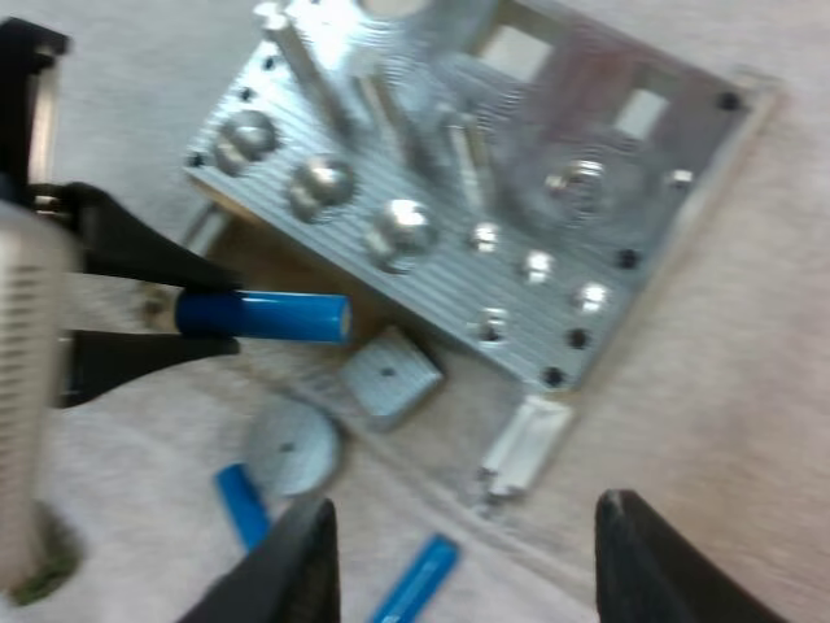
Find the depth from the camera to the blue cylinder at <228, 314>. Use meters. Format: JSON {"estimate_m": 0.293}
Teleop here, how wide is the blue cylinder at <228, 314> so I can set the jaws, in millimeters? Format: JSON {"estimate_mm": 17}
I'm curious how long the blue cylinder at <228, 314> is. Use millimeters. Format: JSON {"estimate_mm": 65}
